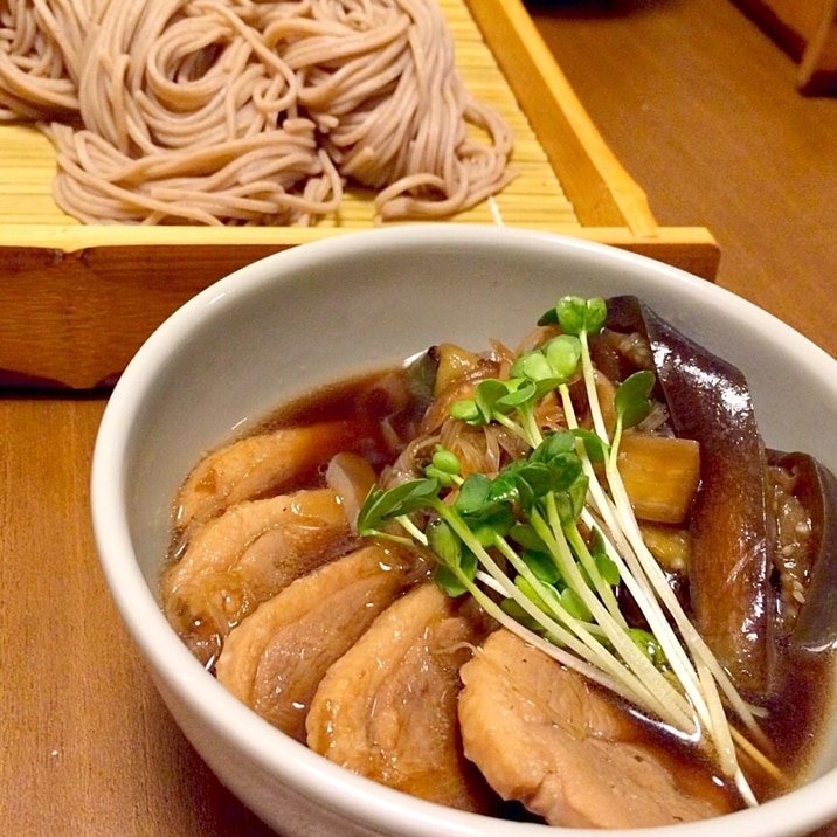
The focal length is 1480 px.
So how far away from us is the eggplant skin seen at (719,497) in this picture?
10.5 inches
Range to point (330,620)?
10.1 inches
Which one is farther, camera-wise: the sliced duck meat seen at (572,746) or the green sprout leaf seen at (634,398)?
The green sprout leaf
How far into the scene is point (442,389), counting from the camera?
11.7 inches
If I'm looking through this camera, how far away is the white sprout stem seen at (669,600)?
10.1 inches
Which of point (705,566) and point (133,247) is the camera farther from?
Point (133,247)
